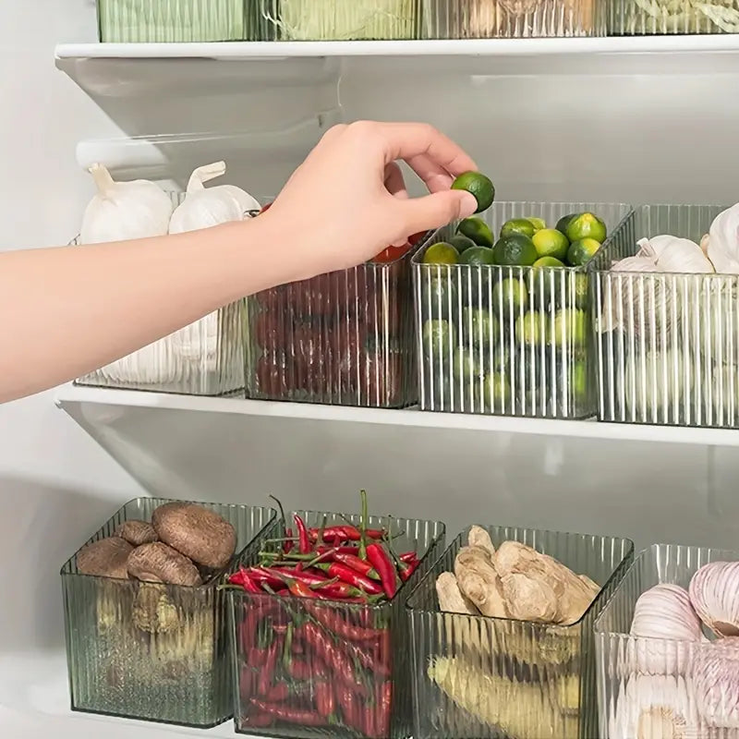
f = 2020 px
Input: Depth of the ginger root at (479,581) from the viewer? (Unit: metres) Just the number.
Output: 1.299
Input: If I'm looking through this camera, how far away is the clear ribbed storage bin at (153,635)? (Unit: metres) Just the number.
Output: 1.367
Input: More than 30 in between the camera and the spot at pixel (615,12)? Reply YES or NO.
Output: YES
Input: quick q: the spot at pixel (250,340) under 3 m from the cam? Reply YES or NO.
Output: YES
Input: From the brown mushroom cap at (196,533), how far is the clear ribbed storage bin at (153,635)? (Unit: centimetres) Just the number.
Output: 7.9
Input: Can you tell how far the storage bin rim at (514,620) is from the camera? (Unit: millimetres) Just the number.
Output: 1266
